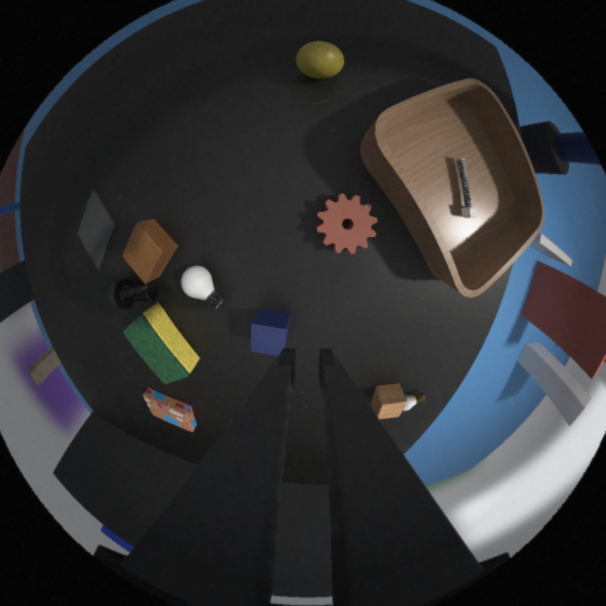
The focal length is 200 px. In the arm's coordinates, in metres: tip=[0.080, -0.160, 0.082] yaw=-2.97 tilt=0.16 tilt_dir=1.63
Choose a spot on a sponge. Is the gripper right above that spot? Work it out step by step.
Sponge: at (161, 345)
Where the gripper would land: (309, 298)
Offset right in the image ~ -0.162 m
Offset up in the image ~ -0.042 m
Image right, in the arm's axes = (cos(yaw), sin(yaw)) = (cos(-2.97), sin(-2.97)) = (-0.985, -0.171)
Image up, in the arm's axes = (-sin(yaw), cos(yaw)) = (0.171, -0.985)
Move = offset right * image right + offset up * image up = -0.162 * (-0.985, -0.171) + (-0.042) * (0.171, -0.985) = (0.152, 0.069) m
Goal = tip + move = (0.080, -0.160) + (0.152, 0.069) = (0.232, -0.091) m
Distance to move = sqrt(0.152**2 + 0.069**2) = 0.167 m
Lined up (within 0.02 m)? 0.167 >= 0.02, so no
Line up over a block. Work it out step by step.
Block: at (269, 331)
Where the gripper would land: (309, 298)
Offset right in the image ~ -0.035 m
Offset up in the image ~ -0.018 m
Image right, in the arm's axes = (cos(yaw), sin(yaw)) = (cos(-2.97), sin(-2.97)) = (-0.985, -0.171)
Image up, in the arm's axes = (-sin(yaw), cos(yaw)) = (0.171, -0.985)
Move = offset right * image right + offset up * image up = -0.035 * (-0.985, -0.171) + (-0.018) * (0.171, -0.985) = (0.031, 0.024) m
Goal = tip + move = (0.080, -0.160) + (0.031, 0.024) = (0.111, -0.136) m
Distance to move = sqrt(0.031**2 + 0.024**2) = 0.039 m
Already lined up (within 0.02 m)? 0.039 >= 0.02, so no
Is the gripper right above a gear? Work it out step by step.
Gear: at (336, 220)
Where the gripper would land: (309, 298)
Offset right in the image ~ 0.020 m
Offset up in the image ~ 0.074 m
Image right, in the arm's axes = (cos(yaw), sin(yaw)) = (cos(-2.97), sin(-2.97)) = (-0.985, -0.171)
Image up, in the arm's axes = (-sin(yaw), cos(yaw)) = (0.171, -0.985)
Move = offset right * image right + offset up * image up = 0.020 * (-0.985, -0.171) + 0.074 * (0.171, -0.985) = (-0.007, -0.076) m
Goal = tip + move = (0.080, -0.160) + (-0.007, -0.076) = (0.073, -0.236) m
Distance to move = sqrt((-0.007)**2 + (-0.076)**2) = 0.076 m
Lined up (within 0.02 m)? 0.076 >= 0.02, so no
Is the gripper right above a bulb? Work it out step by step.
Bulb: at (200, 285)
Where the gripper would land: (309, 298)
Offset right in the image ~ -0.096 m
Offset up in the image ~ 0.024 m
Image right, in the arm's axes = (cos(yaw), sin(yaw)) = (cos(-2.97), sin(-2.97)) = (-0.985, -0.171)
Image up, in the arm's axes = (-sin(yaw), cos(yaw)) = (0.171, -0.985)
Move = offset right * image right + offset up * image up = -0.096 * (-0.985, -0.171) + 0.024 * (0.171, -0.985) = (0.099, -0.007) m
Goal = tip + move = (0.080, -0.160) + (0.099, -0.007) = (0.179, -0.167) m
Distance to move = sqrt(0.099**2 + (-0.007)**2) = 0.099 m
Lined up (within 0.02 m)? 0.099 >= 0.02, so no
